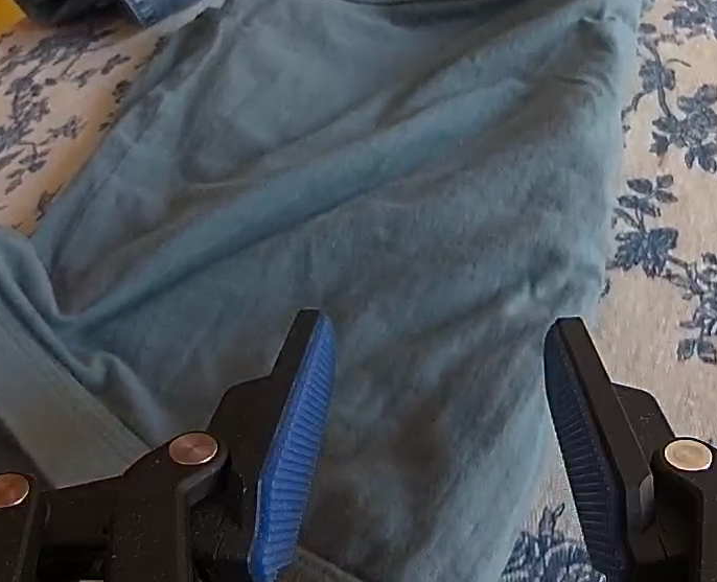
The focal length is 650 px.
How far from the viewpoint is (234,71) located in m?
0.254

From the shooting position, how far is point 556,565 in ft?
0.443

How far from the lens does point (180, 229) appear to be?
0.644 feet

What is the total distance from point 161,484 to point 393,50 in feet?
0.750

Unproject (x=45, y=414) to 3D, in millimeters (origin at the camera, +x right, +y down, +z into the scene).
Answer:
(-83, 36, 156)

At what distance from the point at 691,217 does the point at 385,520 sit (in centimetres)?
14.0

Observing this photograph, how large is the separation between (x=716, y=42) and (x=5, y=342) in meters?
0.314

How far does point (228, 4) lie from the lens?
280mm

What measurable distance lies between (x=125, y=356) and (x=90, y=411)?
0.086 ft

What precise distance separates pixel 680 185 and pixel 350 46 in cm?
15.1

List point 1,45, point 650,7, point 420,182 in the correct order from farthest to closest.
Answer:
point 1,45 → point 650,7 → point 420,182

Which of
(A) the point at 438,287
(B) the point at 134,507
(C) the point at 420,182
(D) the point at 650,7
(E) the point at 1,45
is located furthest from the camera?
(E) the point at 1,45

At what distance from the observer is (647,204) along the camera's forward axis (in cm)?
20.0

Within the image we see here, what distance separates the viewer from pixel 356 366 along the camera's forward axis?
16.5 centimetres

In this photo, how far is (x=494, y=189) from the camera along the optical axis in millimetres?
186

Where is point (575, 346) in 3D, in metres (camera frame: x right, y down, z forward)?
(0.037, 0.010, 0.108)

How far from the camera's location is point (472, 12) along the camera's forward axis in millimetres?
259

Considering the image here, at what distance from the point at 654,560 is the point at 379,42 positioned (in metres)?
0.248

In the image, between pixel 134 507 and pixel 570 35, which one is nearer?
pixel 134 507

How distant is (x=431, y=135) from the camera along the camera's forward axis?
0.211 meters

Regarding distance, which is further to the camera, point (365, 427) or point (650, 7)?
point (650, 7)

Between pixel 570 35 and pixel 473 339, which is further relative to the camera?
pixel 570 35

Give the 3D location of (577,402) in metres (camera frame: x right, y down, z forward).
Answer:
(0.034, 0.018, 0.096)
